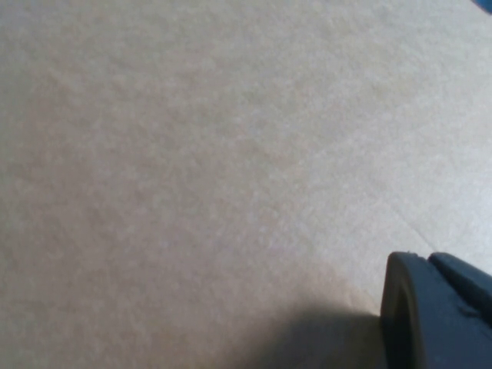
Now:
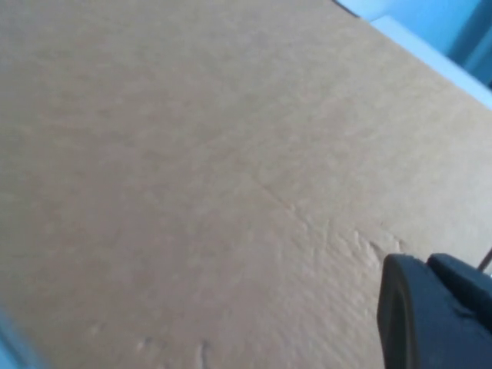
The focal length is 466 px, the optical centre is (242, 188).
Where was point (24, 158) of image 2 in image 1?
out of view
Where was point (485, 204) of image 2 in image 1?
out of view
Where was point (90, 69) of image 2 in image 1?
out of view
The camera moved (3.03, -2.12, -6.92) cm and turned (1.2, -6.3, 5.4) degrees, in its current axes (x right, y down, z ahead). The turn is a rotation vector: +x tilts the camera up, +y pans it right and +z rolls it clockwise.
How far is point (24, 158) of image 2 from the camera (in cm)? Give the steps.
Match in image 1: out of view, so can't triangulate
Depth ≈ 38.2 cm
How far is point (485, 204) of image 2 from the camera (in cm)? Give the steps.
Match in image 1: out of view, so can't triangulate
Depth ≈ 44.0 cm
